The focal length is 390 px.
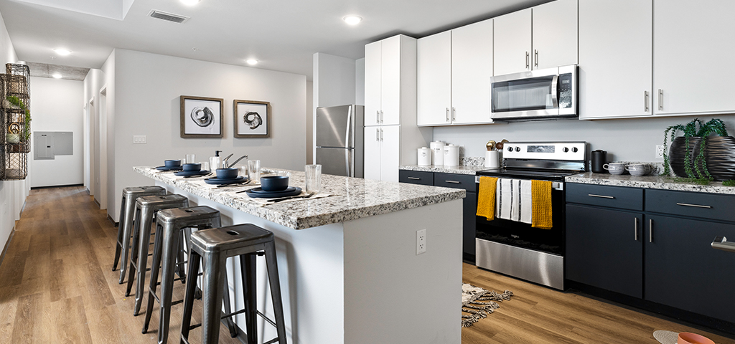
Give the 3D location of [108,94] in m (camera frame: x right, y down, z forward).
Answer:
(-3.46, -1.03, 5.16)

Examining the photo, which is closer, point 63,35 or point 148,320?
point 148,320

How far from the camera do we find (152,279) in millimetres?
2213

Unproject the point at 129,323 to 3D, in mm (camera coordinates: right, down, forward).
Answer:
(-1441, 919, 2348)

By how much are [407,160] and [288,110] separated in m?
3.04

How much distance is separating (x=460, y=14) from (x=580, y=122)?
1.39 meters

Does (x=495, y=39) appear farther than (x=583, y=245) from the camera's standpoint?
Yes

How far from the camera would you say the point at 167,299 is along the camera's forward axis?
1.96 metres

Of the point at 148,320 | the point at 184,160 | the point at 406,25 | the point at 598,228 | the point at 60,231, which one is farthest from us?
the point at 60,231

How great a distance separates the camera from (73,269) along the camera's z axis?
11.0 feet

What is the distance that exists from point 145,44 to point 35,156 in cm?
640

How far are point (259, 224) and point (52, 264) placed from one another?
2.76 meters

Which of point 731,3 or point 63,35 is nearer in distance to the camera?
point 731,3

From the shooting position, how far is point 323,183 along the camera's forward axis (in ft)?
7.36

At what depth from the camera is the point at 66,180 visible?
362 inches

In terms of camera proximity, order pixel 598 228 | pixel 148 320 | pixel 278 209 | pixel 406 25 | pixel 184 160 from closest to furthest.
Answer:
pixel 278 209 → pixel 148 320 → pixel 598 228 → pixel 184 160 → pixel 406 25

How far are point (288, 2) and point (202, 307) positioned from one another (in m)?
2.59

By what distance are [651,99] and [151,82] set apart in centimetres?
535

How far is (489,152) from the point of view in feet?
12.0

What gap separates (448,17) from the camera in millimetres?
3553

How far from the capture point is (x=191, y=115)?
536 cm

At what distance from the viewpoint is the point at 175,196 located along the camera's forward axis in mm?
2744

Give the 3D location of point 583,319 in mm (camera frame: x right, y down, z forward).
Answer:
(1325, 907, 2373)
